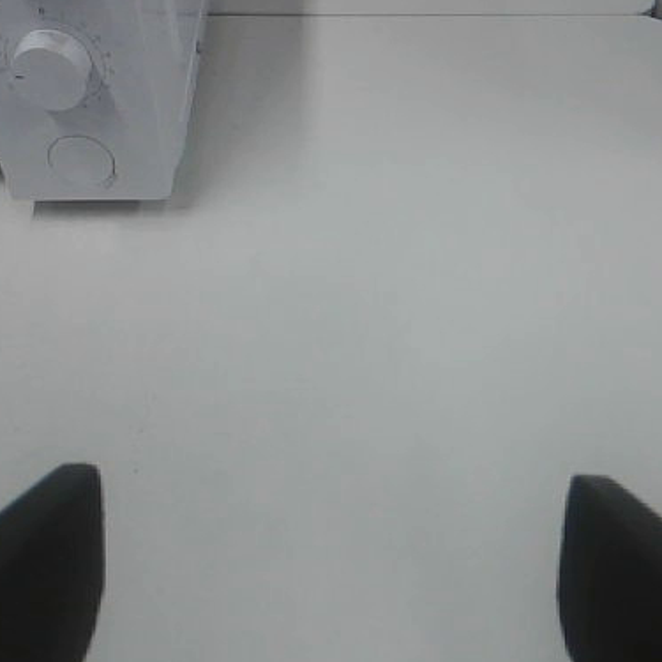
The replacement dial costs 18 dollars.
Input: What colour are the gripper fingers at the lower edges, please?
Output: The gripper fingers are black.
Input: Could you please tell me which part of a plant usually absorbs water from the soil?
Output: The roots usually absorb water from the soil.
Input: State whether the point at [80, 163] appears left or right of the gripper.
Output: left
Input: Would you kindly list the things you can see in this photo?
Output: There is part of a device with a round knob, a plain flat surface, and two gripper fingers.
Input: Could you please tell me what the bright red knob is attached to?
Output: The knob is actually white or pale grey.
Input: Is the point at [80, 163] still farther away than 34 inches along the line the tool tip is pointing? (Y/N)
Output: N
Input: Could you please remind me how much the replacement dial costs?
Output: 18 dollars
